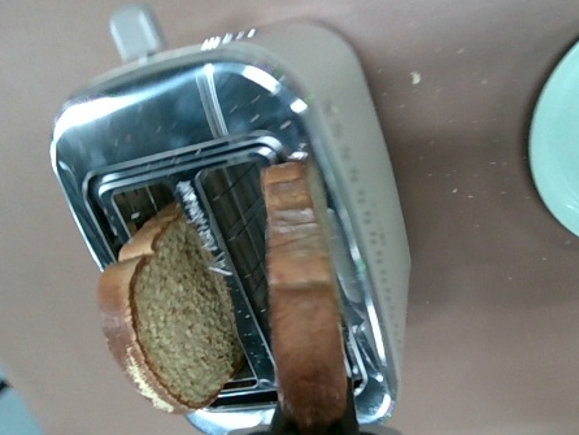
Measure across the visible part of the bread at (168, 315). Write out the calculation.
Actual span ~ 10.3 cm
Edges: (125, 244), (216, 394)
Apparent span = sqrt((216 - 125)**2 + (394 - 244)**2) = 175 px
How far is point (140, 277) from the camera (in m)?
0.252
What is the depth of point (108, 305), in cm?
24.4
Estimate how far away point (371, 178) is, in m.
0.317
